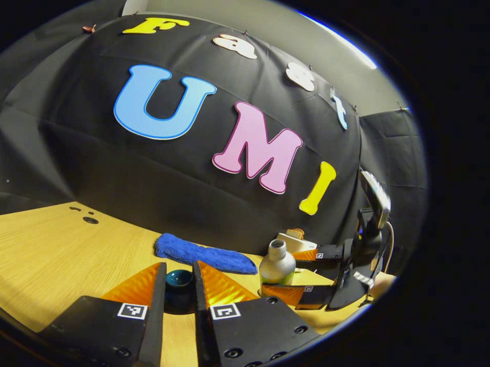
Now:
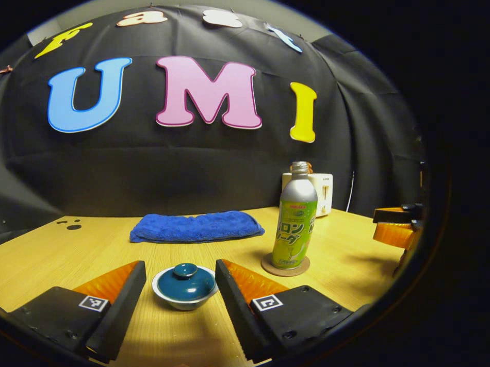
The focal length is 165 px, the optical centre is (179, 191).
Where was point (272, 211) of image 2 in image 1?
[258, 258]
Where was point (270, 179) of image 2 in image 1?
[268, 234]
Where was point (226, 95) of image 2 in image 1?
[271, 158]
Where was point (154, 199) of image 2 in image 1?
[175, 221]
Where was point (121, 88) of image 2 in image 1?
[197, 115]
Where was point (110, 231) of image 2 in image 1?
[129, 237]
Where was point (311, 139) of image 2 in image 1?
[313, 212]
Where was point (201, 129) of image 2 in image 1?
[242, 180]
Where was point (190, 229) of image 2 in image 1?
[208, 258]
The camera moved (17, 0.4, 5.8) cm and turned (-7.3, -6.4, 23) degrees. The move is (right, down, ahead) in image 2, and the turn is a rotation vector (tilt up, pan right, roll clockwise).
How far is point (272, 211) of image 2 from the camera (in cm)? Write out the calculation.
Match in image 1: (258, 258)
Lens distortion: too large to triangulate
Depth by eye: about 55.7 cm
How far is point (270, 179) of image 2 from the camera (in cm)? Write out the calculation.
Match in image 1: (268, 234)
Lens distortion: too large to triangulate
Depth by eye: about 54.5 cm
